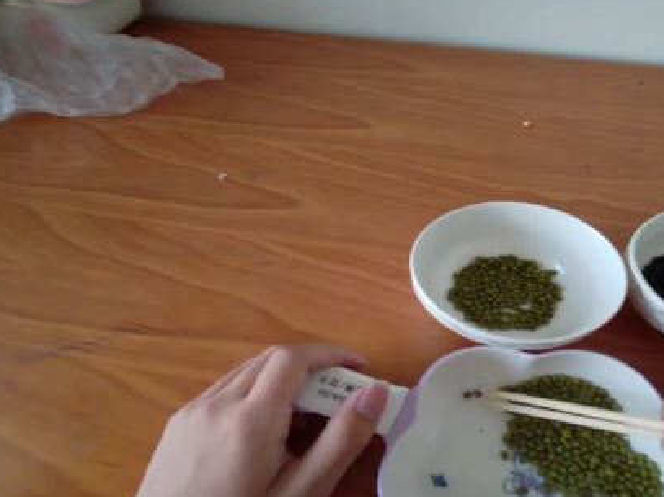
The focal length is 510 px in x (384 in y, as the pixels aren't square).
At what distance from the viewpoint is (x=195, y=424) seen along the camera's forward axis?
24.0cm

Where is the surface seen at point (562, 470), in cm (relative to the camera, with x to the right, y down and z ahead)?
(11.4, 14.5, 24.3)

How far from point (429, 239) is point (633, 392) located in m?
0.150

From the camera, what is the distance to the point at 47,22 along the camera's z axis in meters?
0.488

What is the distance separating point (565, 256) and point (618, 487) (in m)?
0.158

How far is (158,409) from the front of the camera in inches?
11.72

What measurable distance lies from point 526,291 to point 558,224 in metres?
0.059

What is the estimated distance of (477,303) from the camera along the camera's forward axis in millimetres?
305

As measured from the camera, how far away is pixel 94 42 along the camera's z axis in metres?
0.475

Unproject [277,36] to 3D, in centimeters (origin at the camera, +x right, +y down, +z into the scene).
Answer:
(-5.8, -31.8, 56.9)

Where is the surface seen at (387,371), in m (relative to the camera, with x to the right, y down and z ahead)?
(0.034, 0.095, 0.297)

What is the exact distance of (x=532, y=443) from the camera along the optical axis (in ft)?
0.827

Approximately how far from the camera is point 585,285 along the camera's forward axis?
0.928ft

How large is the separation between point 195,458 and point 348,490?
0.268 feet

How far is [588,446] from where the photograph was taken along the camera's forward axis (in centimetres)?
24.7

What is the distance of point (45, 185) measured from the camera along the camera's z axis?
426mm
